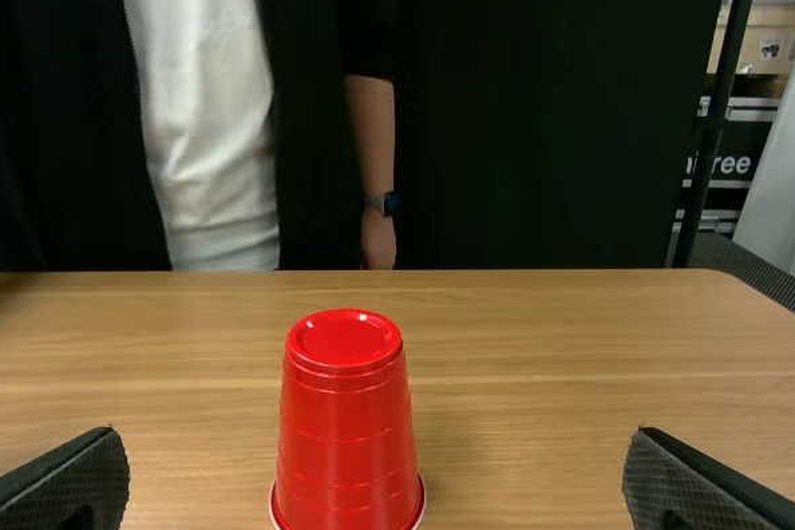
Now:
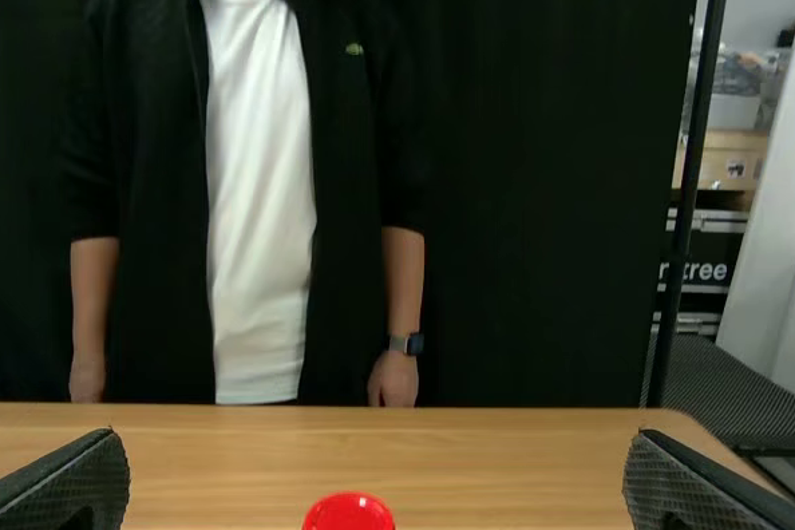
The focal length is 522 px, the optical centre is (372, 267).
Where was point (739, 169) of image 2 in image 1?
[774, 50]
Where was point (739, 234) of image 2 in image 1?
[767, 124]
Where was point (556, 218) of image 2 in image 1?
[580, 72]
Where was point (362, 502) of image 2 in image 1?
[361, 317]
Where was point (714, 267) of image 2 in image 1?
[736, 159]
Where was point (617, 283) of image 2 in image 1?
[646, 149]
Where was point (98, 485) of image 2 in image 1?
on the gripper
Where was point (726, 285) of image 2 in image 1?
[748, 179]
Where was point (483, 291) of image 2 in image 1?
[497, 158]
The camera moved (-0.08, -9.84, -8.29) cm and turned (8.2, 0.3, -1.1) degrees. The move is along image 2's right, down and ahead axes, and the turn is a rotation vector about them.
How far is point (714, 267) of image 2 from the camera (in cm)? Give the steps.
Match in image 1: (736, 159)
Lens distortion: small
Corrected for the turn = (736, 159) rotated by (-8.2, -0.3, 1.1) degrees = (727, 242)
Disparity in y = 242 - 267 = -25 px
Pixels from centre = 242 - 267 = -25 px
Depth = (focal length · move down - pixels from centre · move ahead) / disparity = (522 · (-9.84) - (-25) · (-8.29)) / (-25) = (-5136.48 - 207.25) / (-25) = -5343.73 / (-25) = 213.7 cm
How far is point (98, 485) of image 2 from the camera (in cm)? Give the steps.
Match in image 1: it moves with the camera, so can't triangulate
Estimated depth ≈ 8.7 cm
